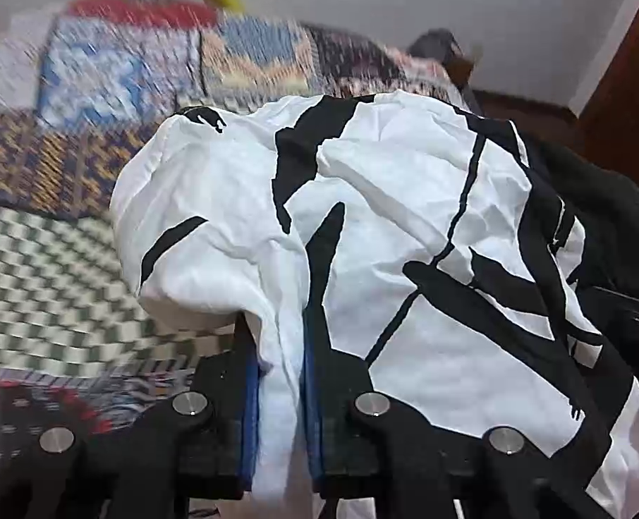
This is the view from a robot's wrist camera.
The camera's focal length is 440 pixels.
Camera distance of pixel (271, 266)?
Answer: Approximately 4.3 inches.
How far back from the lens is pixel (401, 214)?
Answer: Approximately 5.5 inches.
camera distance: the bunched shirt at pixel (393, 251) less than pixel (152, 369)? Reply YES or NO.
Answer: YES.
What depth would a depth sensor at the camera report for pixel (342, 49)?
Answer: Approximately 24.9 inches.
I need to know which is nearer the camera, pixel (469, 28) or pixel (182, 69).
Answer: Pixel (182, 69).
Determine whether pixel (291, 147) is positioned at a distance of less than 8 inches from the camera. Reply YES or NO.
Answer: YES.
Please determine how far apart the bunched shirt at pixel (393, 251) and pixel (401, 214) are.
Answer: Approximately 0.5 inches.
